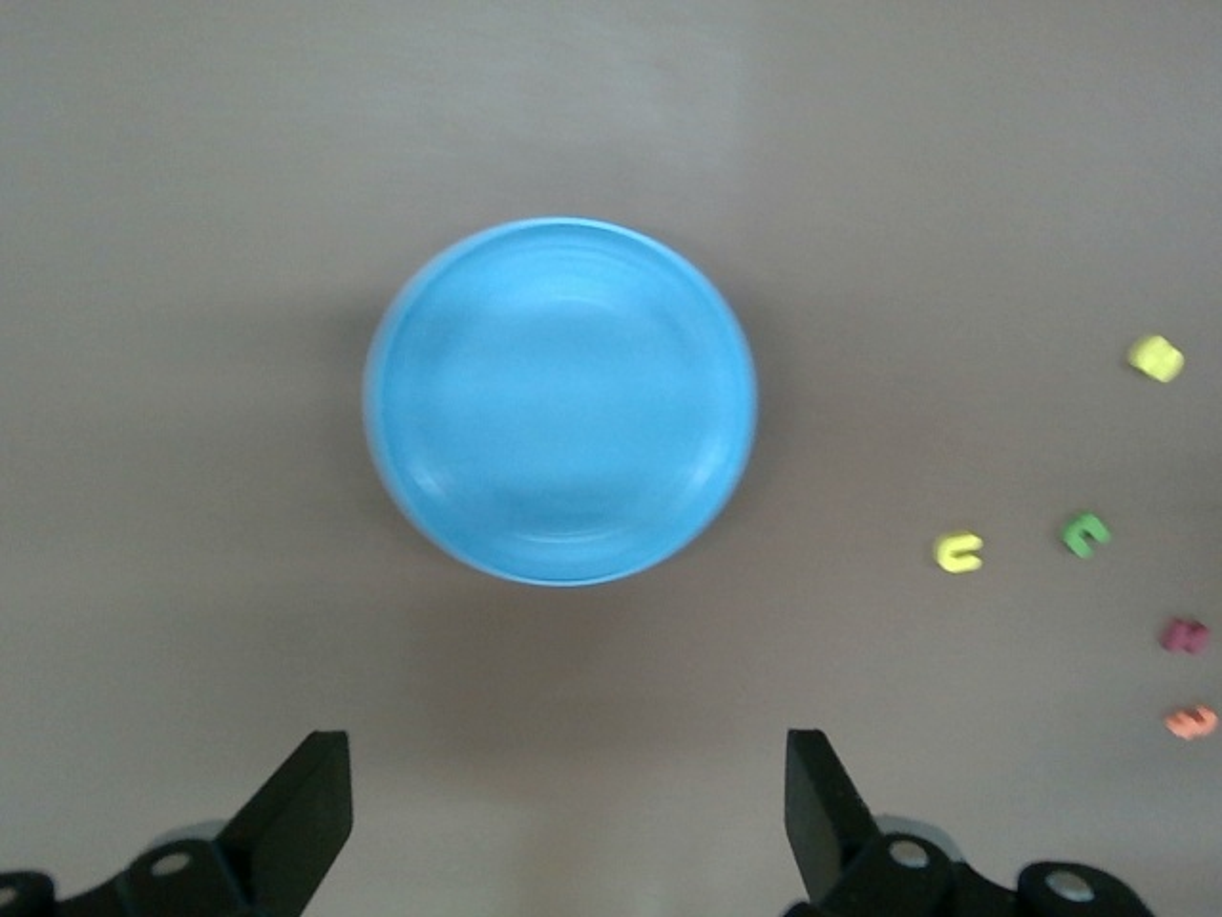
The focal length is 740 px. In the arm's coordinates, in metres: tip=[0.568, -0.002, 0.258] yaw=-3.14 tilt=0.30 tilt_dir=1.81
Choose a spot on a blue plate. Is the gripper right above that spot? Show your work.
Blue plate: at (562, 381)
Going straight down, the gripper lands at: (561, 411)
Gap right in the image ≈ 0.001 m
Gap up in the image ≈ 0.016 m
Image right, in the arm's axes = (cos(yaw), sin(yaw)) = (cos(-3.14), sin(-3.14)) = (-1.000, -0.002)
Image up, in the arm's axes = (-sin(yaw), cos(yaw)) = (0.002, -1.000)
Move = gap right * image right + gap up * image up = 0.001 * (-1.000, -0.002) + 0.016 * (0.002, -1.000) = (-0.001, -0.016) m
New position = tip + move = (0.568, -0.002) + (-0.001, -0.016) = (0.567, -0.018) m
Length of the move = sqrt((-0.001)^2 + (-0.016)^2) = 0.016 m
Lined up (within 0.02 m)? 0.016 < 0.02, so yes
